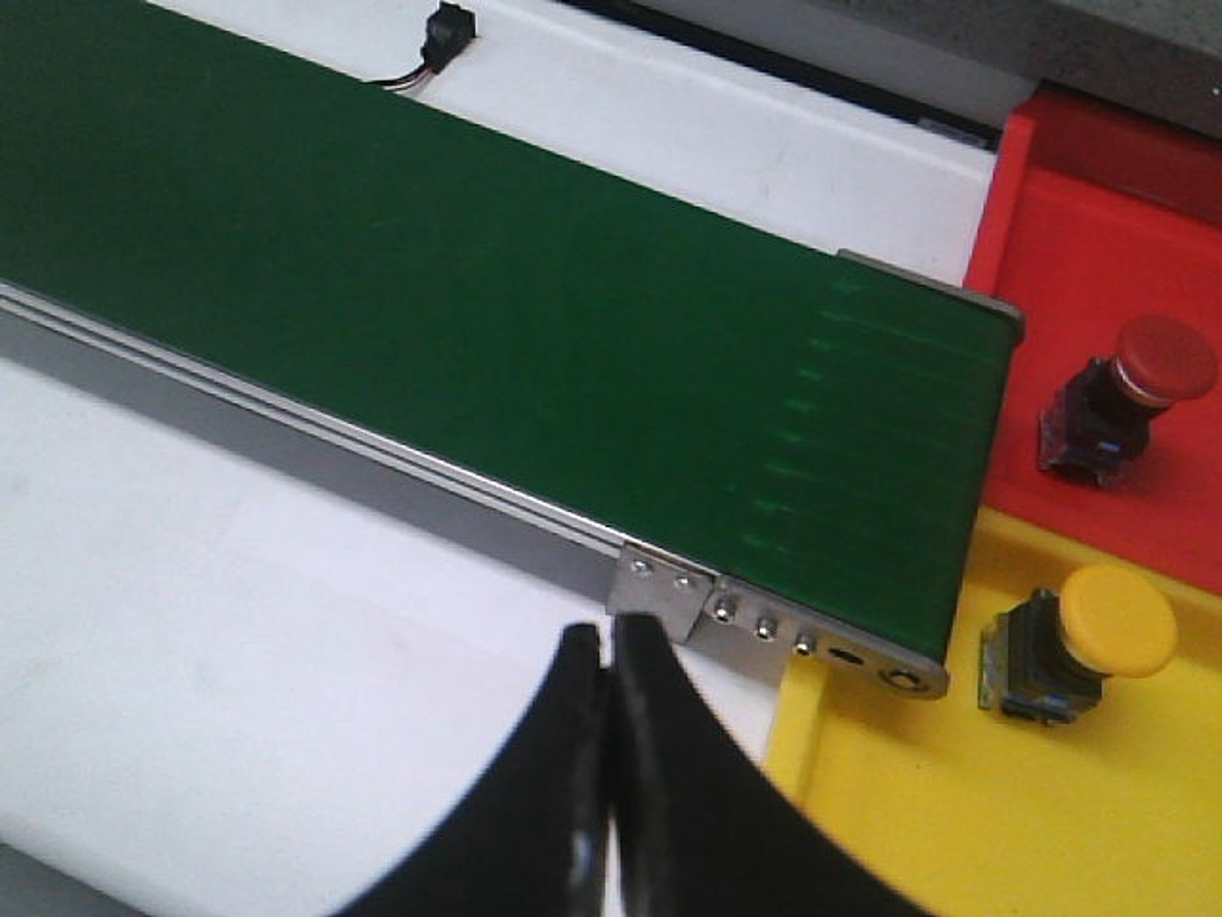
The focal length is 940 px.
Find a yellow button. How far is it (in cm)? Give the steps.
Pixel: (1089, 640)
Edge pixels: (1060, 619), (1175, 619)
Size in pixels = 1175 − 1060 = 115 px
Real size ≈ 3.7 cm
Depth = focal length × real size / size in pixels = 940 × 3.7 / 115 = 30.2 cm
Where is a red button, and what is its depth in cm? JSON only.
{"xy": [1137, 383], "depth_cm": 36.0}
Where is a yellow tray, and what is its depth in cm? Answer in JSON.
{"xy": [898, 824], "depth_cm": 34.4}
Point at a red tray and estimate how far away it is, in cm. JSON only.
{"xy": [1089, 213], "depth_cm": 50.0}
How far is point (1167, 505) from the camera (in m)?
0.42
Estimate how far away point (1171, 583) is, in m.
0.37
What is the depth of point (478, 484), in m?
0.32
